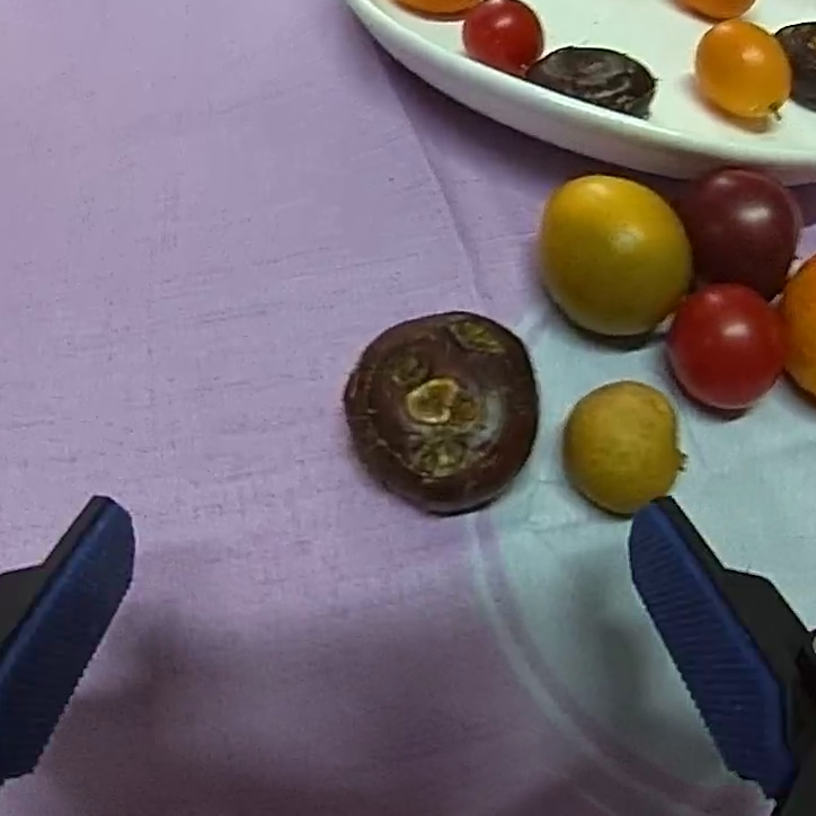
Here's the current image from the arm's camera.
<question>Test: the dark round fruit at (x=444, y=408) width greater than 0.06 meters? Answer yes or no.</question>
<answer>no</answer>
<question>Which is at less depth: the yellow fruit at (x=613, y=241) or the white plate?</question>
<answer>the yellow fruit</answer>
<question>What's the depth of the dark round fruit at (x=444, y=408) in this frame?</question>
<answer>0.138 meters</answer>
